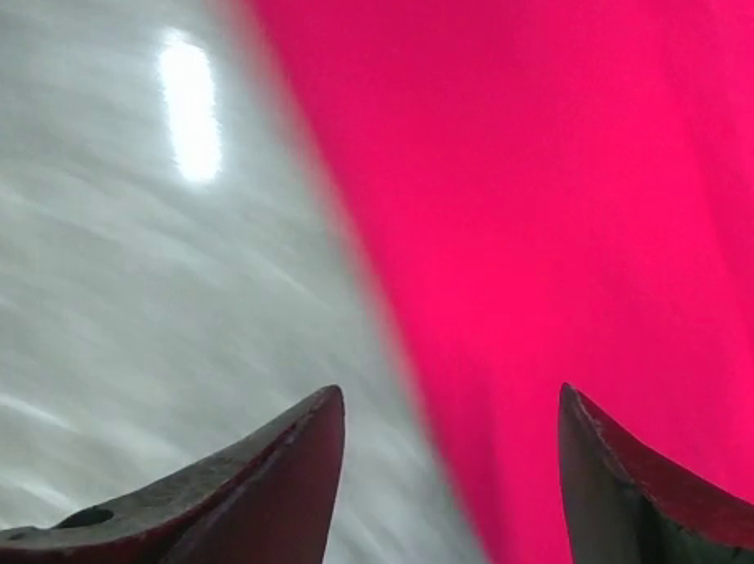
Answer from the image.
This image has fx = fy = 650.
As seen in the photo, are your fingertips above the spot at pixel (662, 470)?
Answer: Yes.
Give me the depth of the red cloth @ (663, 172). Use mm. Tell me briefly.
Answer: The red cloth @ (663, 172) is at a depth of 227 mm.
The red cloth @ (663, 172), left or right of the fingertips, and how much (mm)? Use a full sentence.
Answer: Lining my fingers up with the red cloth @ (663, 172) takes a sideways move of 72 mm to the right.
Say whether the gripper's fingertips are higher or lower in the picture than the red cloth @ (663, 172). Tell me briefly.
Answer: In the picture, the gripper's fingertips appear lower than the red cloth @ (663, 172).
